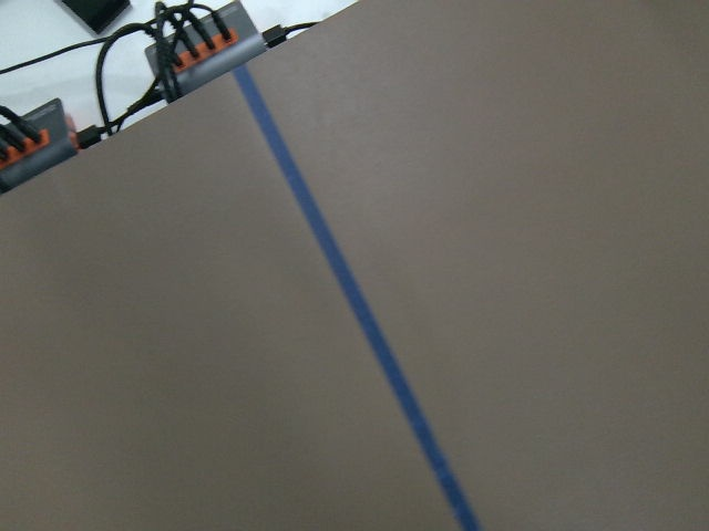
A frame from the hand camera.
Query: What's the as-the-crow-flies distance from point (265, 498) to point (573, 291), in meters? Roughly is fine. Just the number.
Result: 0.22
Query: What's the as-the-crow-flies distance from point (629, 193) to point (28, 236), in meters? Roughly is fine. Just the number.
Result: 0.38
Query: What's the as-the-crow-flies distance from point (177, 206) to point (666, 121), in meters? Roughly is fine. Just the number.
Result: 0.31
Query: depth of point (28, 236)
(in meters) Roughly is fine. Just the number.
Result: 0.33
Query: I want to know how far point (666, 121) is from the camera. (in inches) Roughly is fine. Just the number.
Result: 12
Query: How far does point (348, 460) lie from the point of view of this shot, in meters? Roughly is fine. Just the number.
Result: 0.30
